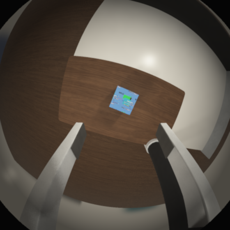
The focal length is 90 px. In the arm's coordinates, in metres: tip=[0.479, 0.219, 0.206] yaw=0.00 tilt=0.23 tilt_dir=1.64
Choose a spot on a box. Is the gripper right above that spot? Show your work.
Box: pixel (123, 100)
Spot straight below the gripper: (119, 105)
Error right in the picture ~ 0.012 m
Error up in the picture ~ 0.014 m
Picture right, in the arm's axes = (cos(yaw), sin(yaw)) = (cos(0.00), sin(0.00)) = (1.000, 0.000)
Picture up, in the arm's axes = (-sin(yaw), cos(yaw)) = (0.000, 1.000)
Move = error right * picture right + error up * picture up = 0.012 * (1.000, 0.000) + 0.014 * (0.000, 1.000) = (0.012, 0.014) m
Target = tip + move = (0.479, 0.219) + (0.012, 0.014) = (0.491, 0.233) m
Length of the move = sqrt(0.012**2 + 0.014**2) = 0.018 m
Lined up (within 0.02 m)? 0.018 < 0.02, so yes
